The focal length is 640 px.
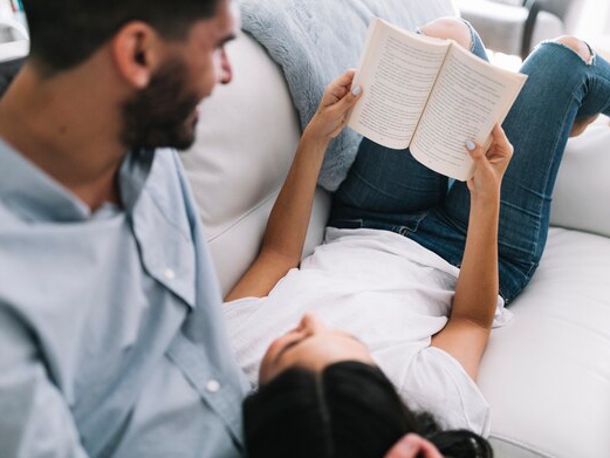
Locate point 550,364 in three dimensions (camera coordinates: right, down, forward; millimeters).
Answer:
(439, 242, 1142)

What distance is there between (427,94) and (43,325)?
2.66 ft

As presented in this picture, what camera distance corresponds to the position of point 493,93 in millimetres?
1082

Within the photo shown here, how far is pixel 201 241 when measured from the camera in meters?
0.93

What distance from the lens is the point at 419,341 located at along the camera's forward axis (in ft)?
3.61

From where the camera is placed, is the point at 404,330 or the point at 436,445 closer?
the point at 436,445

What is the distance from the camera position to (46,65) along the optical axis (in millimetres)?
649

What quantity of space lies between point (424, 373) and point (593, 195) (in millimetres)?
768

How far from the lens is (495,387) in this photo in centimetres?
111

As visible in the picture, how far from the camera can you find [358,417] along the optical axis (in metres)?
0.71

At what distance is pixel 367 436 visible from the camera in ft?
2.31

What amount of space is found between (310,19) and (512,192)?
1.82ft

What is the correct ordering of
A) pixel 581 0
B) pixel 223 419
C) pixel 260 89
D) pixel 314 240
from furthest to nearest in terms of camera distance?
pixel 581 0 > pixel 314 240 > pixel 260 89 > pixel 223 419

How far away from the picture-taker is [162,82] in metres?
0.68

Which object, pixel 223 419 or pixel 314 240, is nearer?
pixel 223 419

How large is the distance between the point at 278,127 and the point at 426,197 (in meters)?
0.39

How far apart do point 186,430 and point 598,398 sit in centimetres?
71

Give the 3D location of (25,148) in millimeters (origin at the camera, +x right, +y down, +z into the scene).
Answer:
(-298, -86, 685)

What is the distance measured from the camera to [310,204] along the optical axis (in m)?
1.27

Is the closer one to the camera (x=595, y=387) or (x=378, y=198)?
(x=595, y=387)

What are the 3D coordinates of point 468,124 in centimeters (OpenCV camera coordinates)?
(29, -18, 113)

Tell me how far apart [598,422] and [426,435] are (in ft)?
1.17

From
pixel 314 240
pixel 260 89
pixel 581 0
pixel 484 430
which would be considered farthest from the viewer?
pixel 581 0
